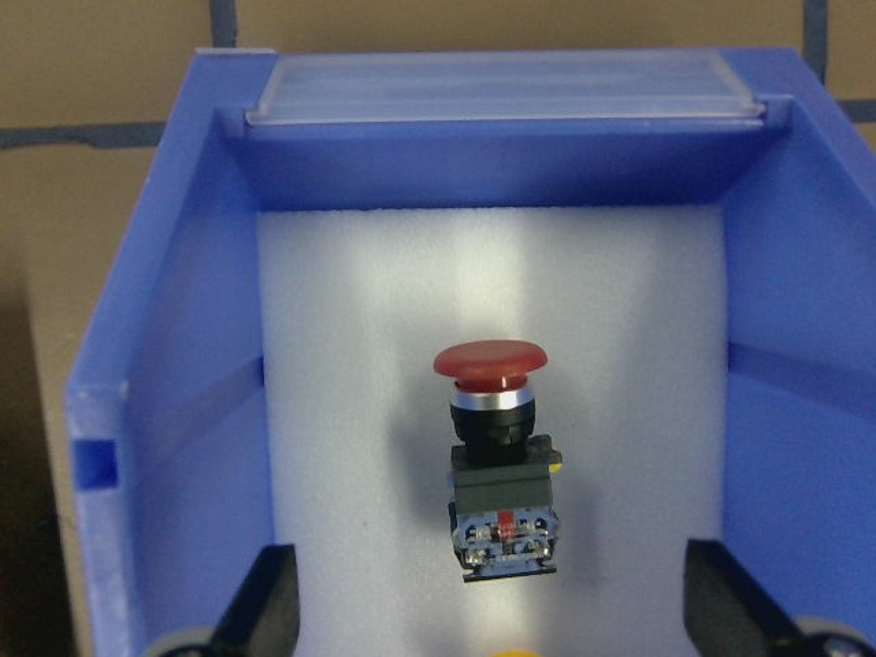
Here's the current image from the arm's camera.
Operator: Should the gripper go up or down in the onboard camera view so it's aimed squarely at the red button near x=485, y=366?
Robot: Nudge it up.
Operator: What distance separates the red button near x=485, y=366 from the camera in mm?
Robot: It's roughly 206 mm from the lens.
